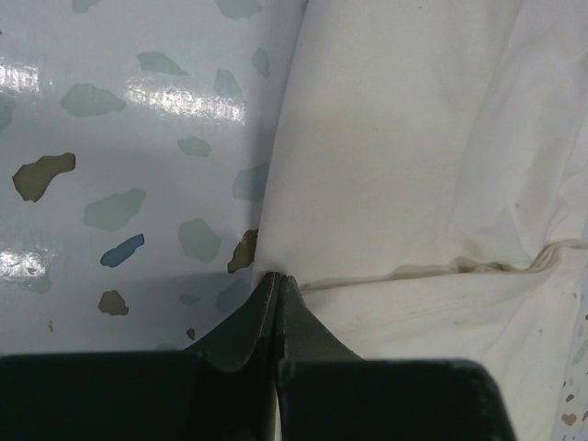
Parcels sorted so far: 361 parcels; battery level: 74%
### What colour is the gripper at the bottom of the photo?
The gripper is black.

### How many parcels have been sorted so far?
So far, 361 parcels have been sorted.

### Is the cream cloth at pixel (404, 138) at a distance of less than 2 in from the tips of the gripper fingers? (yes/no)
No.

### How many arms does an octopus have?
Eight arms

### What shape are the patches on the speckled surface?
Irregular, jagged blobs

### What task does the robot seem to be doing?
Handling or folding a cloth

